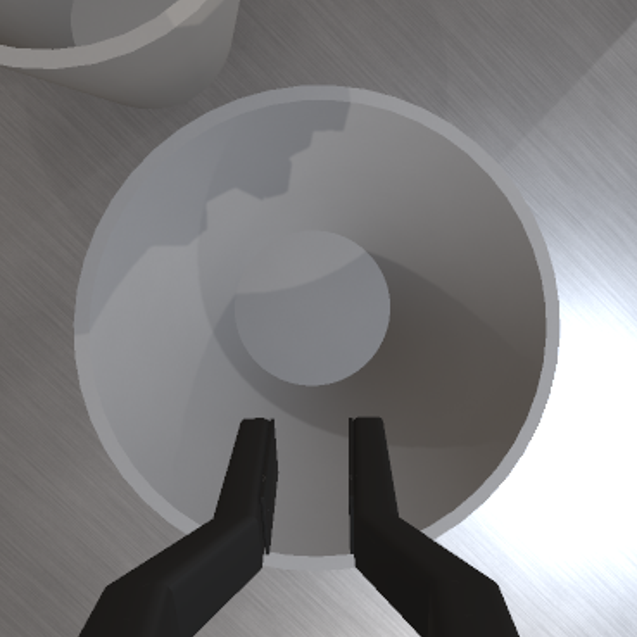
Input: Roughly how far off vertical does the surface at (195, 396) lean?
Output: 31 degrees.
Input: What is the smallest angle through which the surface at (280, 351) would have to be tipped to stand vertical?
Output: 90 degrees.
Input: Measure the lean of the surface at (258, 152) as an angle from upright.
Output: 30 degrees.
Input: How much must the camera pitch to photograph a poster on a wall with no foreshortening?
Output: 83 degrees.
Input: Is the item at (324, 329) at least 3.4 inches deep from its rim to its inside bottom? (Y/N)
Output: N.
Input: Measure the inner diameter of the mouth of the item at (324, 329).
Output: 4.2 inches.
